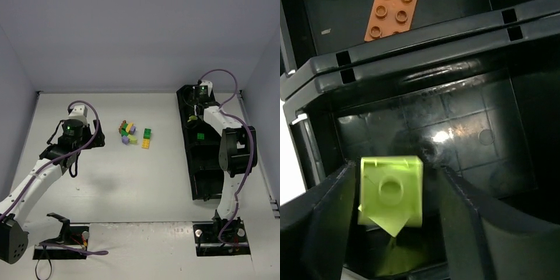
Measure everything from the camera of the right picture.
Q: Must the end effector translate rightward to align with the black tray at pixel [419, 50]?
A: yes
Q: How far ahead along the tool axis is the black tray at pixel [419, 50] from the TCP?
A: I'd say 45 mm.
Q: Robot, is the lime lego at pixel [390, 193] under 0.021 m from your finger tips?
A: no
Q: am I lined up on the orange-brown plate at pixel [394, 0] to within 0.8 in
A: no
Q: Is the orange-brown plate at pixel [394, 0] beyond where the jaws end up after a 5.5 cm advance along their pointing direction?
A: yes
